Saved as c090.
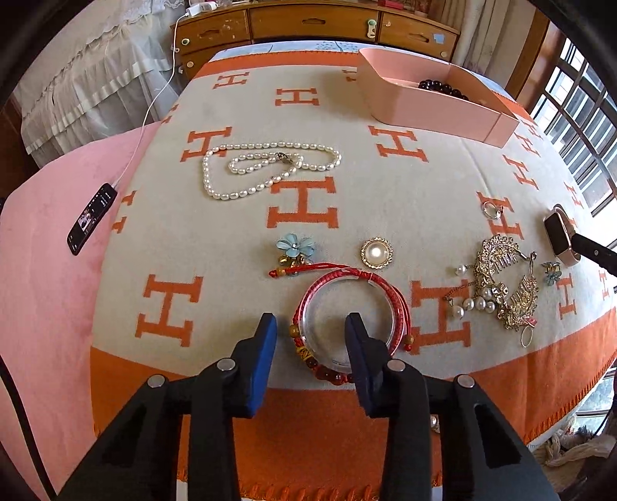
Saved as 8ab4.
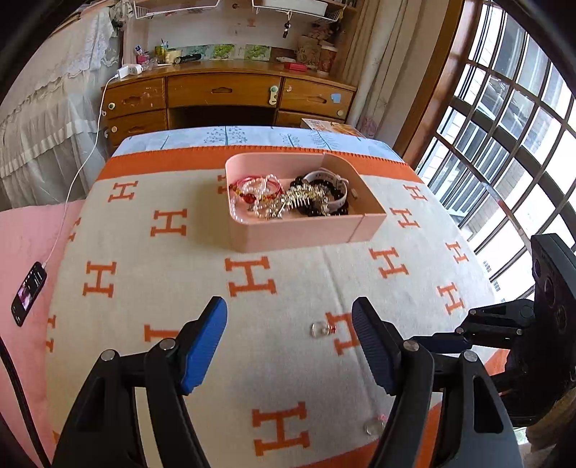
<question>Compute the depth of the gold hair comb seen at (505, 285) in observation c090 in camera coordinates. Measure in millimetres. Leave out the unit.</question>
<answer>130</answer>
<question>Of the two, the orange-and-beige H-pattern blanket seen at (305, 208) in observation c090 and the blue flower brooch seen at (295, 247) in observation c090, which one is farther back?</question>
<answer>orange-and-beige H-pattern blanket</answer>
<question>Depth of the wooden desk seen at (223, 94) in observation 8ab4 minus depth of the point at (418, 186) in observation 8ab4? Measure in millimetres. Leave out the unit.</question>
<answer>340</answer>
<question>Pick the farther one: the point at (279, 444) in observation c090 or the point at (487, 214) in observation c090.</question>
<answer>point at (487, 214) in observation c090</answer>
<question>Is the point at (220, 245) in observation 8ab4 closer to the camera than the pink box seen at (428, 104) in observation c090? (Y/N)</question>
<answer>N</answer>
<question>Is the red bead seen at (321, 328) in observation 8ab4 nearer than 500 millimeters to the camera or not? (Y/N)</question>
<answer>Y</answer>
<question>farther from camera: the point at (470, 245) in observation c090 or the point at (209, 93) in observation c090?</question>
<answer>point at (209, 93) in observation c090</answer>
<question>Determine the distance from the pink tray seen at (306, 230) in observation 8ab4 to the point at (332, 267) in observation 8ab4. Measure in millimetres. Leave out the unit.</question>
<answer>51</answer>
